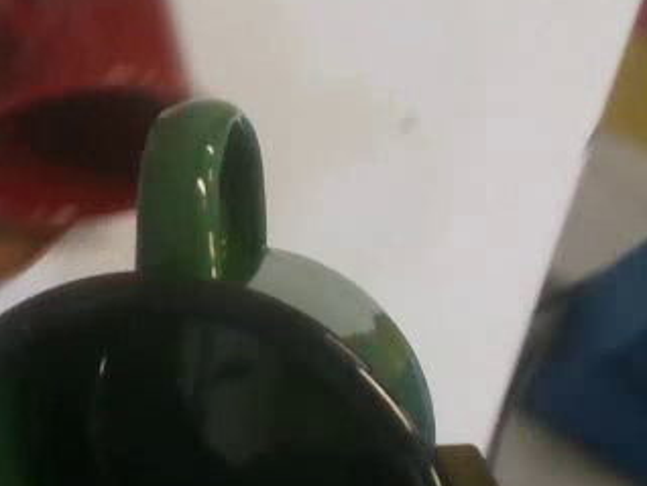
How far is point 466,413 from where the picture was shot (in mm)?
543

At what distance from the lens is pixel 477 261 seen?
0.57 metres

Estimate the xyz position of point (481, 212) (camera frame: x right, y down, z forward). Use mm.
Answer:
(73, -14, 585)

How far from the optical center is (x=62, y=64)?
1.294 ft

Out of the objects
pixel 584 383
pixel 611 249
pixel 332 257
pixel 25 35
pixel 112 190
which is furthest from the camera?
pixel 611 249

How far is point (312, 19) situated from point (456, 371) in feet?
0.60

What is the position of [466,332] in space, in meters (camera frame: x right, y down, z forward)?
(0.064, 0.040, 0.558)

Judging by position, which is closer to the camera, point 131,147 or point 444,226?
point 131,147

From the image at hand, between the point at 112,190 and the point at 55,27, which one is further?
the point at 112,190

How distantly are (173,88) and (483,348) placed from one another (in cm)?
21.5

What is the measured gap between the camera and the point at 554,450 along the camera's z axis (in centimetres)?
118.7

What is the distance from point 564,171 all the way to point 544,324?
64.3 centimetres

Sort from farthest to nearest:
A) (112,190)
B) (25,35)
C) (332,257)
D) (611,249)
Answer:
(611,249) > (332,257) > (112,190) > (25,35)

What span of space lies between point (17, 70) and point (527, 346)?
34.82 inches

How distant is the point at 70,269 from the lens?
51.0 centimetres

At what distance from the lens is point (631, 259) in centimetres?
113.5

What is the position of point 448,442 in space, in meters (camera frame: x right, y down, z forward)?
(0.054, 0.086, 0.534)

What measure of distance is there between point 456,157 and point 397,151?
2.9 cm

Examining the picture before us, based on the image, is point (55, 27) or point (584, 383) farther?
point (584, 383)

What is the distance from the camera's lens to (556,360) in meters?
1.15

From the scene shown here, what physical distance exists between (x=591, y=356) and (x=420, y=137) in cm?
53.2

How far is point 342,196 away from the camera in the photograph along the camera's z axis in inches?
22.29

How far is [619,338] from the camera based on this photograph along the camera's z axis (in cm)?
103.2
